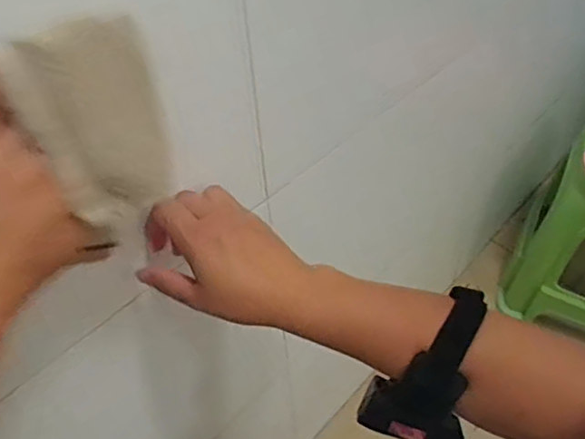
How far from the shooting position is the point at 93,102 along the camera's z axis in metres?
0.30

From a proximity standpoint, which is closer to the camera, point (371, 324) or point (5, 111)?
point (5, 111)

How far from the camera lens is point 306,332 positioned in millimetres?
382

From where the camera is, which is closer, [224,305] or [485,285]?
[224,305]

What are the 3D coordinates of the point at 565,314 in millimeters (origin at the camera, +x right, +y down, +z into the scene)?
(475, 166, 973)

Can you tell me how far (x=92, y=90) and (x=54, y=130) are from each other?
2.6cm

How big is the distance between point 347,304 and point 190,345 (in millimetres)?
231

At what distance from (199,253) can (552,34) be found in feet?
4.00

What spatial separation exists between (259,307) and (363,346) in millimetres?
71

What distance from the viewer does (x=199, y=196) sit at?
1.408 feet

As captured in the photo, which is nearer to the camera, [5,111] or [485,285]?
[5,111]

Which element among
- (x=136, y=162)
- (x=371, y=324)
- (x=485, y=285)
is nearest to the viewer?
(x=136, y=162)

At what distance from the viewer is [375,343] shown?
0.37m

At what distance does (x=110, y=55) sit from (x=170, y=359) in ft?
1.04

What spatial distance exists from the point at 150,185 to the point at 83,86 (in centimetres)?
6.3

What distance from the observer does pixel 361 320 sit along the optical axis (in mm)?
370

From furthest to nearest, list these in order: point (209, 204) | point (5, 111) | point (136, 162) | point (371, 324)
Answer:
1. point (209, 204)
2. point (371, 324)
3. point (136, 162)
4. point (5, 111)

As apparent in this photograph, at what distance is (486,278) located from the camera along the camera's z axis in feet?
3.53

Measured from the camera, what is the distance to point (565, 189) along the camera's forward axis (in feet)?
2.97

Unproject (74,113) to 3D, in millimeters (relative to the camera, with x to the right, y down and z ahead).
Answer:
(-100, -49, 297)

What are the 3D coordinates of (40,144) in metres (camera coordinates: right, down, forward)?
(-0.117, -0.035, 0.302)

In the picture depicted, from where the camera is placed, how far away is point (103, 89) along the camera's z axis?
30.4 cm

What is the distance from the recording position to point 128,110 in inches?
12.64
